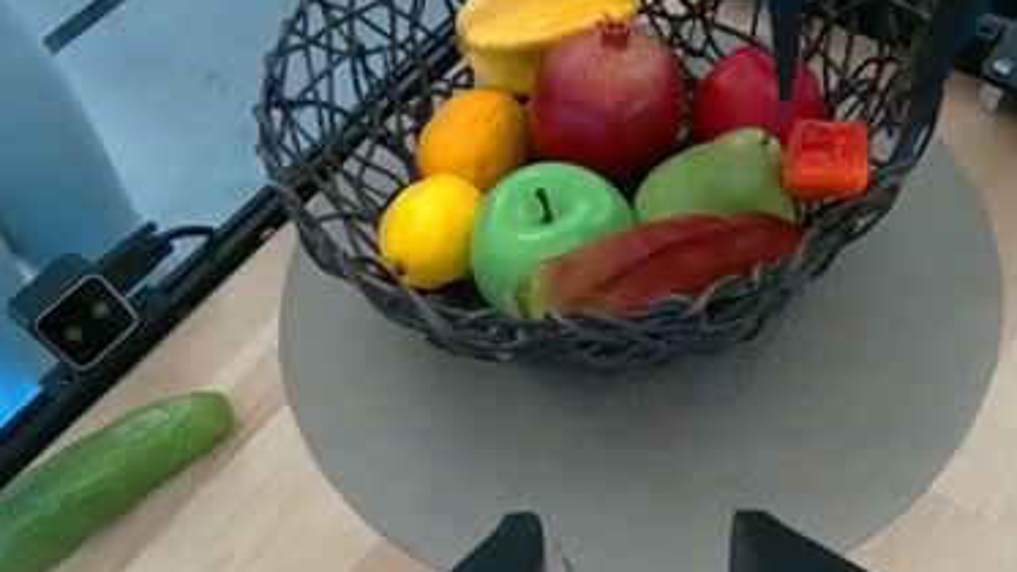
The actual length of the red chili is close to 11.1cm.
